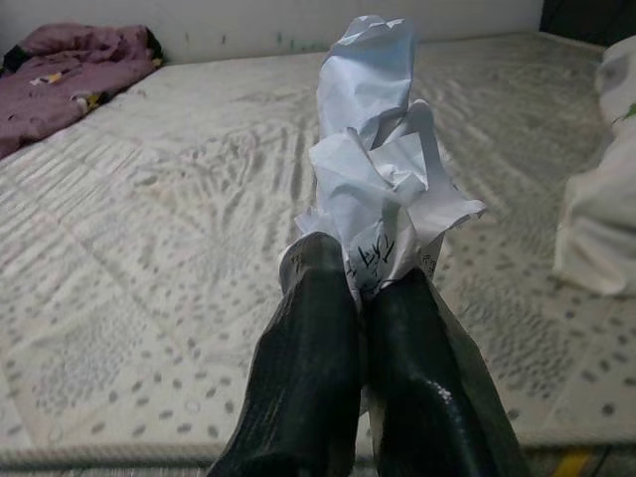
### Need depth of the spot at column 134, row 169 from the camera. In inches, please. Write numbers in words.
twenty-four inches

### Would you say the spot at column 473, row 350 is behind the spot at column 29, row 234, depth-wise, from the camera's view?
nope

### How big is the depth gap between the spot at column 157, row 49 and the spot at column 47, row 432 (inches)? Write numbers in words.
forty-two inches

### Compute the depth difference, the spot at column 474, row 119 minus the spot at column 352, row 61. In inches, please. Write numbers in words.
twenty-three inches

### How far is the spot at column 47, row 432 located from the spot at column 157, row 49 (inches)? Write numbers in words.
fifty-three inches

